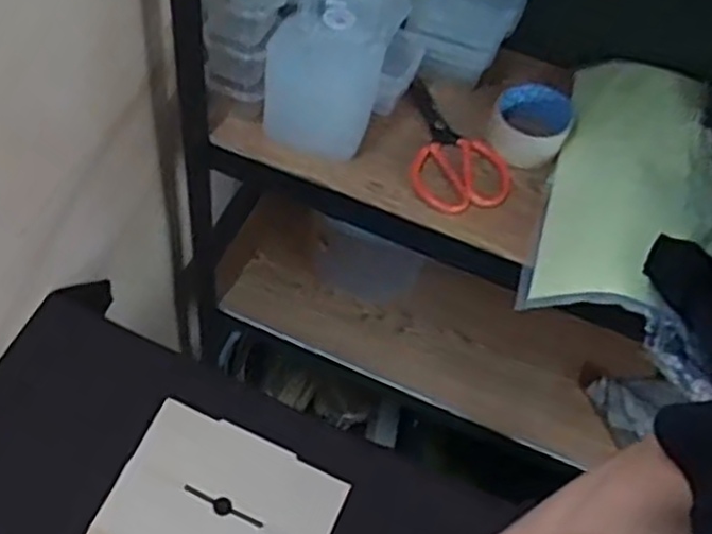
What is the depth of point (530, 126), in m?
0.86
